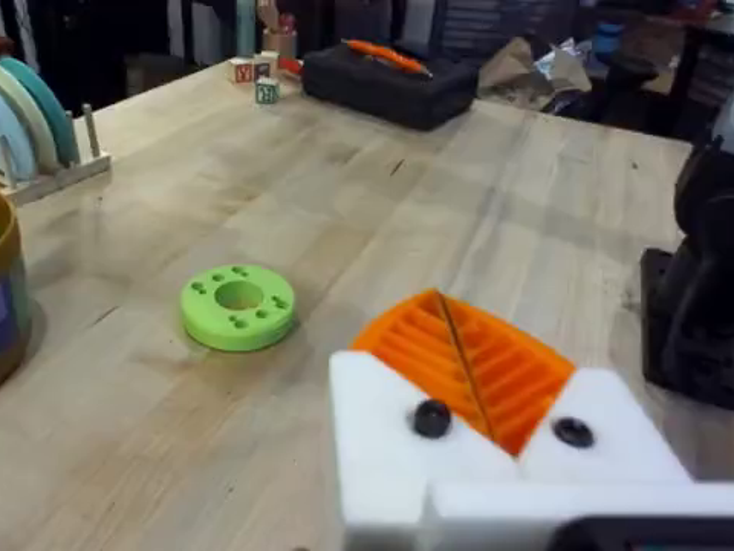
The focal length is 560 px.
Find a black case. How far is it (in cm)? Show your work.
Pixel: (349, 78)
Edges: (301, 75), (471, 100)
Apparent span = sqrt((471 - 301)^2 + (100 - 75)^2) = 172 px
True span: about 26.4 cm
Distance from the camera = focal length * true span / apparent span = 560 * 26.4 / 172 = 86.0 cm
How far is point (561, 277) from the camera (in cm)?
50.8
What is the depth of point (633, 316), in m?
0.47
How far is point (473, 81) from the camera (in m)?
0.85
